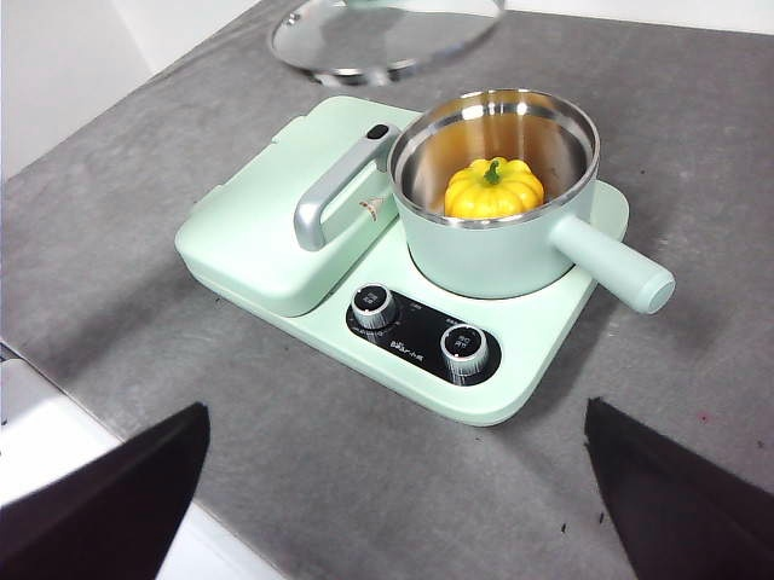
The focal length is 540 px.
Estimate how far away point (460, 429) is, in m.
0.424
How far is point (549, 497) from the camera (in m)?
0.381
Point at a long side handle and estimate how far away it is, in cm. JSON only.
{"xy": [375, 144], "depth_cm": 47.0}
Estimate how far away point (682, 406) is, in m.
0.402
